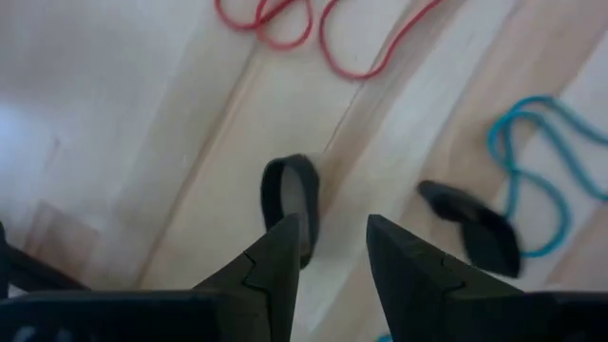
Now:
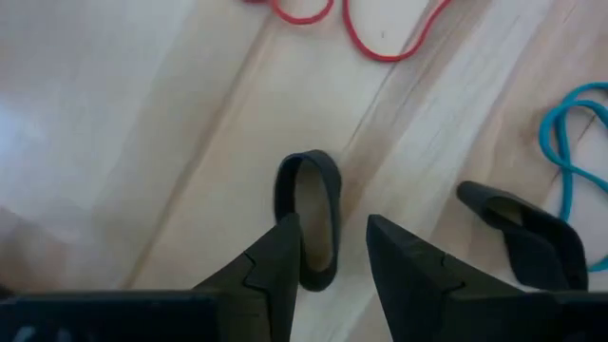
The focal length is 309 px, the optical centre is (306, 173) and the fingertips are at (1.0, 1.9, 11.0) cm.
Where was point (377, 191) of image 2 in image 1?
[352, 188]
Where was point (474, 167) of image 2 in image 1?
[433, 168]
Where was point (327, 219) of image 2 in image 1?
[306, 212]
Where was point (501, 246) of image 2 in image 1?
[457, 235]
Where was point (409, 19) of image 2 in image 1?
[376, 43]
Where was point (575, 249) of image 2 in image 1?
[513, 239]
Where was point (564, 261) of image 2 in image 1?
[505, 248]
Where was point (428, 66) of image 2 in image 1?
[393, 83]
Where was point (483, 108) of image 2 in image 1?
[440, 117]
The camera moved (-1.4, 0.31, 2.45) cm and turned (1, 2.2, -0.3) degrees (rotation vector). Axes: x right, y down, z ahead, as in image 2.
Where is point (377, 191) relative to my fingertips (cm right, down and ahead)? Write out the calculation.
Same point in image 1: (352, 188)
Lens distortion: small
Corrected for the turn = (352, 188) rotated by (-1, -2.2, 0.3) degrees = (340, 194)
Parallax in x = 340 - 377 = -37 px
Pixels from centre = 340 - 306 = 34 px
Depth = (focal length * move right - pixels from centre * move ahead) / parallax = (309 * (-1.4) - 34 * 2.45) / (-37) = (-432.6 - 83.3) / (-37) = -515.9 / (-37) = 13.9 cm
Right of the camera = (x - centre x) * depth / focal length = (377 - 306) * 13.9 / 309 = 3.2 cm
Down from the camera = (y - centre y) * depth / focal length = (191 - 173) * 13.9 / 309 = 0.8 cm
Offset = (right, down, depth) - fingertips = (3.2, 0.8, 13.9) - (1.0, 1.9, 11.0) = (2.2, -1.1, 2.9) cm
If I closed now, would that point be between the fingertips? no
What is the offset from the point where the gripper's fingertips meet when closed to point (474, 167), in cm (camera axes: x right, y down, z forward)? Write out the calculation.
Same point in image 1: (433, 168)
Lens distortion: small
Corrected for the turn = (433, 168) rotated by (-1, -2.2, 0.3) degrees = (419, 174)
Parallax in x = 419 - 474 = -55 px
Pixels from centre = 419 - 306 = 113 px
Depth = (focal length * move right - pixels from centre * move ahead) / parallax = (309 * (-1.4) - 113 * 2.45) / (-55) = (-432.6 - 276.85) / (-55) = -709.45 / (-55) = 12.9 cm
Right of the camera = (x - centre x) * depth / focal length = (474 - 306) * 12.9 / 309 = 7.0 cm
Down from the camera = (y - centre y) * depth / focal length = (167 - 173) * 12.9 / 309 = -0.3 cm
Offset = (right, down, depth) - fingertips = (7.0, -0.3, 12.9) - (1.0, 1.9, 11.0) = (6.0, -2.2, 1.9) cm
If I closed now, would that point be between the fingertips? no
